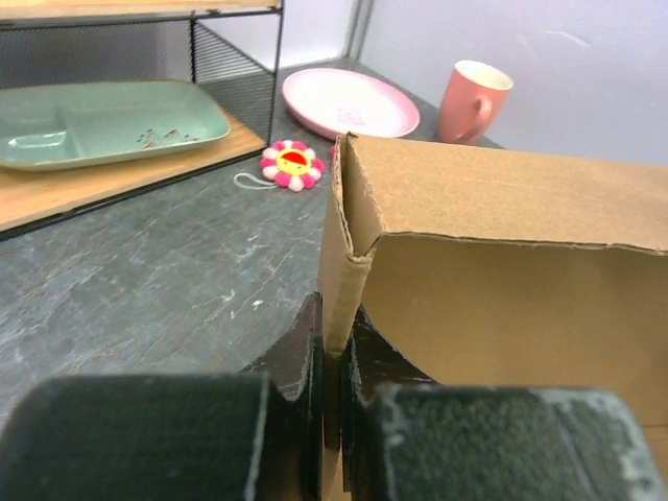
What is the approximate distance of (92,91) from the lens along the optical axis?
1.417ft

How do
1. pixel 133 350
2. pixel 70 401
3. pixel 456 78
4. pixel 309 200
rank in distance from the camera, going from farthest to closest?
pixel 456 78, pixel 309 200, pixel 133 350, pixel 70 401

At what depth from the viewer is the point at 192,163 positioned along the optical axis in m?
0.423

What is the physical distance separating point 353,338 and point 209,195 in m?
0.350

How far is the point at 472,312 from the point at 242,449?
0.547 ft

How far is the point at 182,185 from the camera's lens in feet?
1.374

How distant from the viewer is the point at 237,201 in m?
0.419

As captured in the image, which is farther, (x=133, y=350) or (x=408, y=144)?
(x=133, y=350)

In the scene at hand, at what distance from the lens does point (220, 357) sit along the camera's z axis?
299 millimetres

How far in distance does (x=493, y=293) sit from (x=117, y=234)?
12.49 inches

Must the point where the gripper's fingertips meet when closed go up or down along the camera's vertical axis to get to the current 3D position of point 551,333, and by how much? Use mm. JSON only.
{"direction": "down", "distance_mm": 21}

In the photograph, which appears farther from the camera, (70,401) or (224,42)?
(224,42)

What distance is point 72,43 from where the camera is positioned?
1.482ft

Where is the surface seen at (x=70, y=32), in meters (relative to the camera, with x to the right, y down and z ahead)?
(-0.296, -0.241, 0.446)

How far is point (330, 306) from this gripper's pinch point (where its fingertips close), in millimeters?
51

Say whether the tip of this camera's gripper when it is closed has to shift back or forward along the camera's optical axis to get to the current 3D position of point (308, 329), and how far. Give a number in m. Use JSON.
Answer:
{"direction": "back", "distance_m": 0.040}

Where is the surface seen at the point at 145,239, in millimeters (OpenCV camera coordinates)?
(-171, -11, 359)

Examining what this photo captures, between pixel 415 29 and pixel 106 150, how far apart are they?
1.812ft

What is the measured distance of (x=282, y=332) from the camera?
0.325 metres

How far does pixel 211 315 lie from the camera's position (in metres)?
0.321

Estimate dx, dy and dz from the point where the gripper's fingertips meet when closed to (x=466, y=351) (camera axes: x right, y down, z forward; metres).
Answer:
(0.061, 0.028, 0.044)

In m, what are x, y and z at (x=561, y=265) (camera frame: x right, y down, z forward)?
(0.098, 0.006, 0.181)

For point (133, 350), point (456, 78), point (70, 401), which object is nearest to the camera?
point (70, 401)

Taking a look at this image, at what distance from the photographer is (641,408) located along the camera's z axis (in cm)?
23.0

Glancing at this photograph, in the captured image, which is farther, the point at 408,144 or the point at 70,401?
the point at 408,144

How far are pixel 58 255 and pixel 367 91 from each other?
485 millimetres

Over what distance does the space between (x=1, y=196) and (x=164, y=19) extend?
200mm
